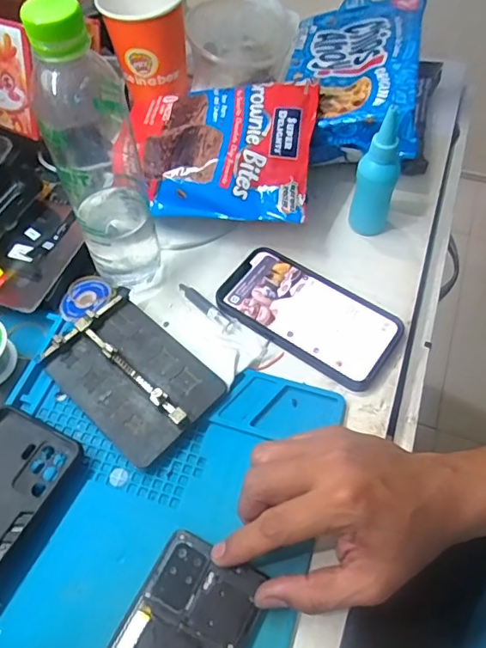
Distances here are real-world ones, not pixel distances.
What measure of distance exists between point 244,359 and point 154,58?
32.7cm

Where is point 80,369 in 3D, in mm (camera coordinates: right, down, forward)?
(-129, 36, 406)

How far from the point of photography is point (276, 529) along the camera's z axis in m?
0.299

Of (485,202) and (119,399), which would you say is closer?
(119,399)

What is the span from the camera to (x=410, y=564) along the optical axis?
0.997ft

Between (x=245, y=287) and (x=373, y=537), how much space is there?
9.04 inches

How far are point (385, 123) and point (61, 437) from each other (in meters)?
0.342

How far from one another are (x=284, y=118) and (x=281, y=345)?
21.1cm

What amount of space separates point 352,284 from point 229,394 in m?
0.152

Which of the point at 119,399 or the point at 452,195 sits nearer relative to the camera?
the point at 119,399

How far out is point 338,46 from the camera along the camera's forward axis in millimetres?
557

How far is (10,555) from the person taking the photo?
33.6cm

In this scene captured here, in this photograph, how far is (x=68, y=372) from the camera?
0.405 metres

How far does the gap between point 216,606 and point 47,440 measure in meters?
0.165

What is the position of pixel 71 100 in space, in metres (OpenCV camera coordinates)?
(-0.105, -0.137, 0.314)

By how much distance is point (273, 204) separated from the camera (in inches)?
18.21

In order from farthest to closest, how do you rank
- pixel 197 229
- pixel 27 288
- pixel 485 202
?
pixel 485 202 → pixel 197 229 → pixel 27 288

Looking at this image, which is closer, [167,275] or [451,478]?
[451,478]

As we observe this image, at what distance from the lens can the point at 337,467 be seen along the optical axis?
0.993ft

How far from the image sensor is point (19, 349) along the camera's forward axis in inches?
17.21

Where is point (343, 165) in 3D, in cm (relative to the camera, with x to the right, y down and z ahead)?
(10.2, -16.2, 52.4)

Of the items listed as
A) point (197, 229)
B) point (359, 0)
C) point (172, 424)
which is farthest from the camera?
point (359, 0)

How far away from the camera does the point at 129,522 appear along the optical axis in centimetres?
35.3
